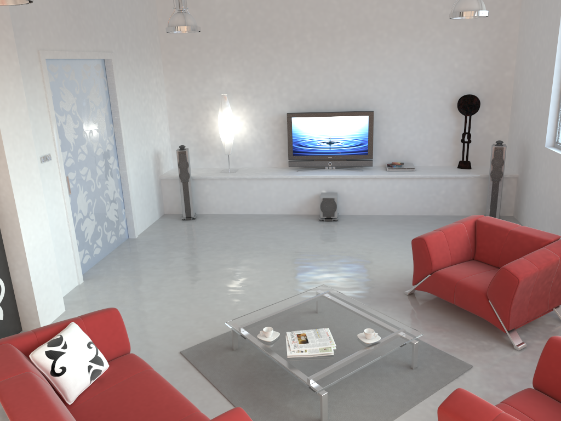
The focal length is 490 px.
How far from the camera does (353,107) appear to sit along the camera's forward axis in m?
7.76

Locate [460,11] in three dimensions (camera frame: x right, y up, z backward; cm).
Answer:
(178, 197, -481)

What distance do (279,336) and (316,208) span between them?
13.4ft

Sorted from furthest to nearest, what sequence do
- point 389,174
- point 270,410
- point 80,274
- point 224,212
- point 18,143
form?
1. point 224,212
2. point 389,174
3. point 80,274
4. point 18,143
5. point 270,410

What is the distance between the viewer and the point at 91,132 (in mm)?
5994

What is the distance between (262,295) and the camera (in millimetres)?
5138

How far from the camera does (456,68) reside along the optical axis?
7384mm

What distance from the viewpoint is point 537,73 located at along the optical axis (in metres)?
6.39

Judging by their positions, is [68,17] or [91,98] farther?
[91,98]

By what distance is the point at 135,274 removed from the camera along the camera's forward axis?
5785mm

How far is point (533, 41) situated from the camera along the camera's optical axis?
21.4ft

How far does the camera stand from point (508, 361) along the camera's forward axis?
387 cm

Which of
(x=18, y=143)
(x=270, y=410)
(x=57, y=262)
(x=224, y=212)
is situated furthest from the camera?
(x=224, y=212)

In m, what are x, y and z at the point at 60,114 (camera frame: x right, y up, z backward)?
(-2.43, 1.06, -5.36)

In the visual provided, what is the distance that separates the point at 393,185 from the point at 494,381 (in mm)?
4158

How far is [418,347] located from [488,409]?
1741 millimetres

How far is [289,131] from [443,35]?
2709mm

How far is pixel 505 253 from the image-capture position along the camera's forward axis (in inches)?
182

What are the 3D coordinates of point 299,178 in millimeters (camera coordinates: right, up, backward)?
(303, 499, -7571)

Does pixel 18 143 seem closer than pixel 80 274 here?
Yes

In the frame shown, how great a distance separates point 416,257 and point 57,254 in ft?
12.2

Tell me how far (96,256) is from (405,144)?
493cm
